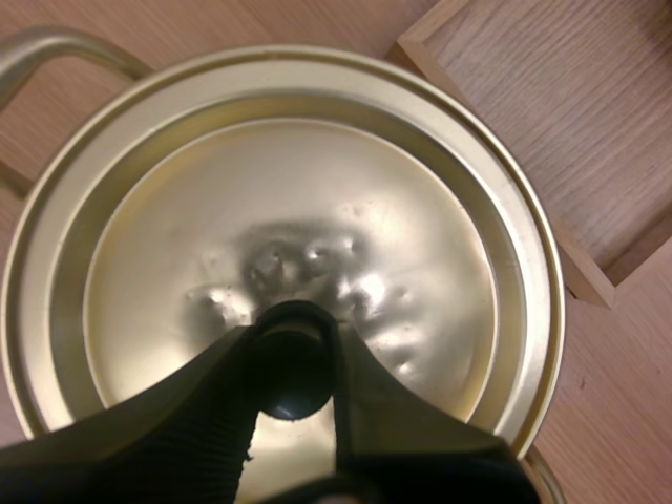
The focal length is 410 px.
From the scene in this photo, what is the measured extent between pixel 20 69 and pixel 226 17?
10.9 cm

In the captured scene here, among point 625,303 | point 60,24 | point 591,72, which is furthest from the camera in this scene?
point 625,303

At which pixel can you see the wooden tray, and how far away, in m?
(590,277), 0.191 m

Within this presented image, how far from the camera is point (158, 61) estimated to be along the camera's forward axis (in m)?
0.18

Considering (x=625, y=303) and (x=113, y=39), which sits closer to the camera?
(x=113, y=39)

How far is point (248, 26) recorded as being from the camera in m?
0.18

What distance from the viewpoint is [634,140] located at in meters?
0.20

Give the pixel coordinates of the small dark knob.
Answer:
[289, 368]

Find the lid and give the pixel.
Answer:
[316, 210]

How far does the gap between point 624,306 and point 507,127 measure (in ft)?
0.39

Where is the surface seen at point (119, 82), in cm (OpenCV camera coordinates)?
(-9.9, -7.5, 17.9)

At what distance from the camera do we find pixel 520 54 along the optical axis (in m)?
0.19

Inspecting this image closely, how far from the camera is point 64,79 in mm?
177

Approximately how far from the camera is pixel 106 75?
7.03 inches

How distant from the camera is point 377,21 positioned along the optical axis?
0.623 ft

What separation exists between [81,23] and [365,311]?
17.3 cm

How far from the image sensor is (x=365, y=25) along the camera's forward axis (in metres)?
0.19

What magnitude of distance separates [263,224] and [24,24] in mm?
143

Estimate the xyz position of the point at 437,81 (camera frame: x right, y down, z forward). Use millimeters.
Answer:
(40, -72, 172)

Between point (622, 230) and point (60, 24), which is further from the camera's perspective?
point (622, 230)
